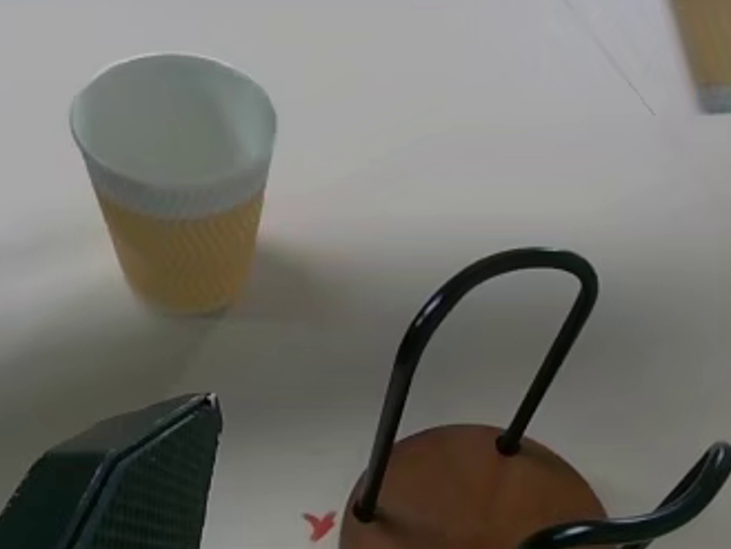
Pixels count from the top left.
* **the point at (387, 416) vs the point at (605, 492) nearer camera:** the point at (387, 416)
* **camera-to-point at (376, 301) distance:** 0.39 meters
* **d_depth(the point at (263, 298), the point at (254, 183)):** 0.06 meters
* **the point at (363, 292) vs the point at (552, 34) nearer:** the point at (363, 292)
